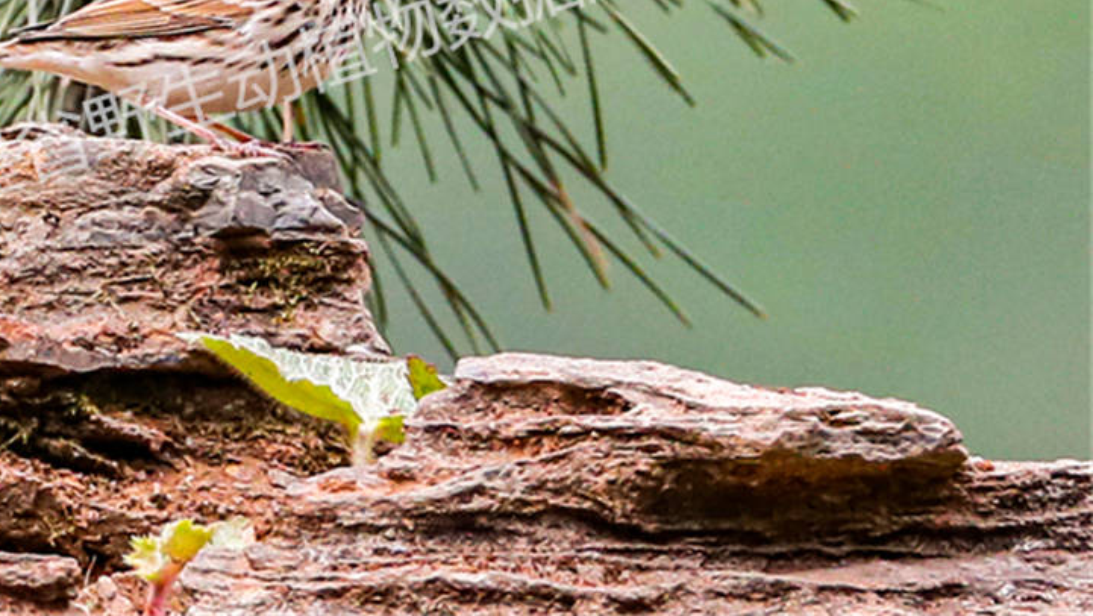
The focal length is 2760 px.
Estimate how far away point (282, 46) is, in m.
0.684
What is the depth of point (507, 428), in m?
0.525
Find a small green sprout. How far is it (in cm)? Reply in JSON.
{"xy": [332, 386], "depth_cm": 53.5}
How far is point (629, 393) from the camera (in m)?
0.524
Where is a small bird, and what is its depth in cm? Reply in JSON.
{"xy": [222, 17], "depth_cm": 68.8}
